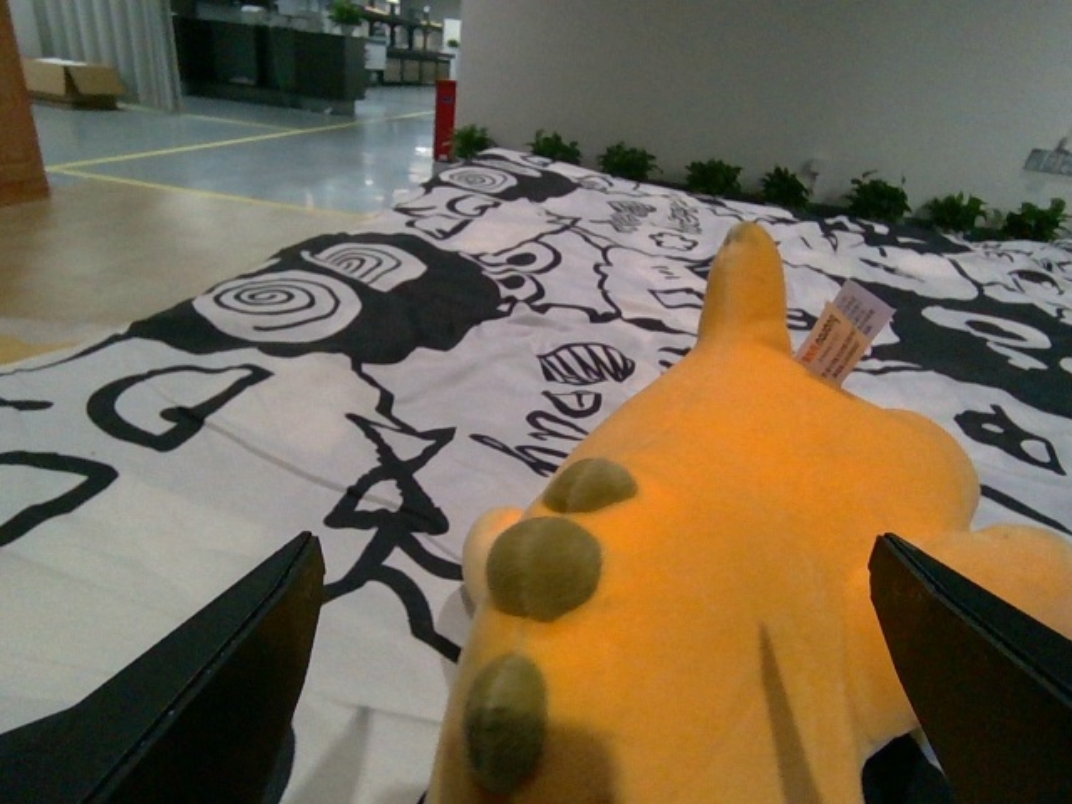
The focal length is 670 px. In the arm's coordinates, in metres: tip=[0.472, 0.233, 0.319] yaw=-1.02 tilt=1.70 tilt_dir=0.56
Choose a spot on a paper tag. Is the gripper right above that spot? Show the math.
Paper tag: pixel (841, 329)
Going straight down, the gripper lands at: (574, 690)
Offset right in the image ~ 0.103 m
Offset up in the image ~ 0.153 m
Image right, in the arm's axes = (cos(yaw), sin(yaw)) = (cos(-1.02), sin(-1.02)) = (0.523, -0.852)
Image up, in the arm's axes = (-sin(yaw), cos(yaw)) = (0.852, 0.523)
Move = offset right * image right + offset up * image up = 0.103 * (0.523, -0.852) + 0.153 * (0.852, 0.523) = (0.184, -0.008) m
New position = tip + move = (0.472, 0.233) + (0.184, -0.008) = (0.656, 0.225) m
Length of the move = sqrt(0.184**2 + (-0.008)**2) = 0.184 m
Lined up (within 0.02 m)? 0.184 >= 0.02, so no
